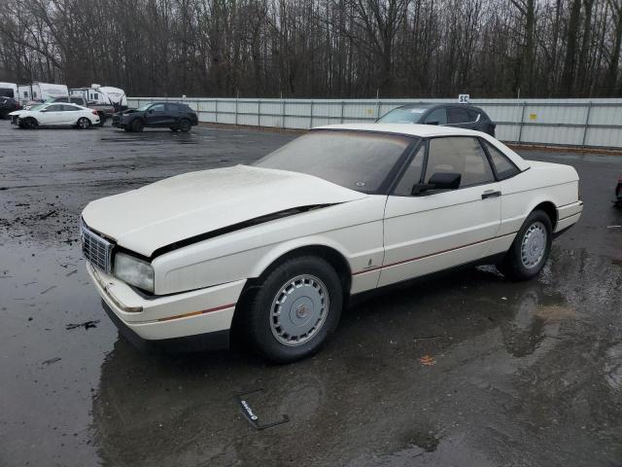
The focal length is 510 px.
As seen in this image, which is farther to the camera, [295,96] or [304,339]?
[295,96]

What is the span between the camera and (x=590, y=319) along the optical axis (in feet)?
13.8

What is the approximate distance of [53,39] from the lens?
62344 mm

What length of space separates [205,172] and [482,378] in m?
2.77

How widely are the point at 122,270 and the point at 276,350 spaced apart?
1.07 meters

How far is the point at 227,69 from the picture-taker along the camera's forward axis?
47.2 metres

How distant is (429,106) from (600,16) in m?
23.5

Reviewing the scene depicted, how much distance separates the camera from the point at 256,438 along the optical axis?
2.65 m

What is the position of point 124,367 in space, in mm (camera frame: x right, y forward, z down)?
(-1216, 3328, 873)

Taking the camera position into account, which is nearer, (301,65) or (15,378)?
(15,378)

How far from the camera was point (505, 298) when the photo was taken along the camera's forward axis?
4660 mm

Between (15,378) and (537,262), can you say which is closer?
(15,378)

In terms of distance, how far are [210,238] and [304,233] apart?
0.61 m

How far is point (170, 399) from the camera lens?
9.80 ft

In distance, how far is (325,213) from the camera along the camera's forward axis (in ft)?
11.0

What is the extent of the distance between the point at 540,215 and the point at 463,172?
1189 mm

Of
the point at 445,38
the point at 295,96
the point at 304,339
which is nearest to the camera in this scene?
the point at 304,339

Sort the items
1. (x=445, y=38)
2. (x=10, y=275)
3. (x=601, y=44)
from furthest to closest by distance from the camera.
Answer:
(x=445, y=38)
(x=601, y=44)
(x=10, y=275)

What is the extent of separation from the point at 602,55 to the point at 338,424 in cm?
3297

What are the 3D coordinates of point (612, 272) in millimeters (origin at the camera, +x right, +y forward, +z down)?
(3204, 5410, 418)

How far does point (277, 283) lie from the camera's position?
316 cm

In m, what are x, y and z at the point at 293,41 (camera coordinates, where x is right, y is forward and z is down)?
(-1.54, 43.66, -16.45)

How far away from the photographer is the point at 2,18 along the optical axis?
6131 cm
